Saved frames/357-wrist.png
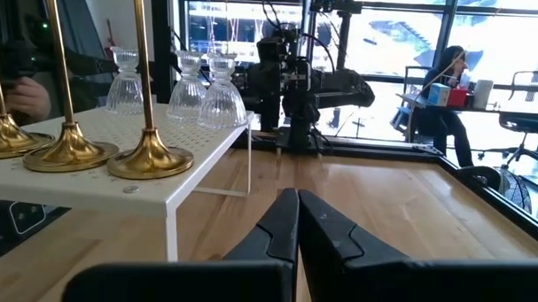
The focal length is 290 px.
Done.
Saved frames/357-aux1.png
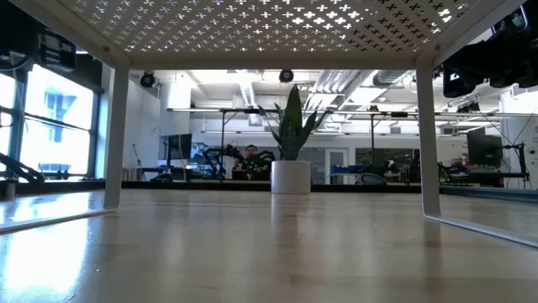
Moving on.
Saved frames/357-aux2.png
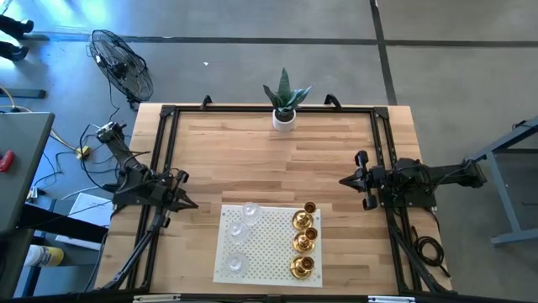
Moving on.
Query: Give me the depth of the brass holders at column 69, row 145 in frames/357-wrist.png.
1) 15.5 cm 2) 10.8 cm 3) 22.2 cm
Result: 3) 22.2 cm
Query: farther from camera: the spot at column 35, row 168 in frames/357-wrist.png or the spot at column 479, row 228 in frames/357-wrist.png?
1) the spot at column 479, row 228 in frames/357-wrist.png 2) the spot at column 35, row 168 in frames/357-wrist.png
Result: 1) the spot at column 479, row 228 in frames/357-wrist.png
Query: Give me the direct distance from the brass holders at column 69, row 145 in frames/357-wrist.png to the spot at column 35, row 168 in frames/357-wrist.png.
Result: 2.7 cm.
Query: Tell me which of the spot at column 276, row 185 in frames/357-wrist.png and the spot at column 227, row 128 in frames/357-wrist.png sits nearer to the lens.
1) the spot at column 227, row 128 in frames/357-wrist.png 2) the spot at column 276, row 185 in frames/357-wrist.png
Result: 1) the spot at column 227, row 128 in frames/357-wrist.png
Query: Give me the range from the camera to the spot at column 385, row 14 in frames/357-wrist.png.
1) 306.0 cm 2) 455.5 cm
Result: 1) 306.0 cm
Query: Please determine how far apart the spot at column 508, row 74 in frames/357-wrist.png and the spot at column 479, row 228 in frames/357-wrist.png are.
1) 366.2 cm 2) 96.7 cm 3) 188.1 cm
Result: 1) 366.2 cm
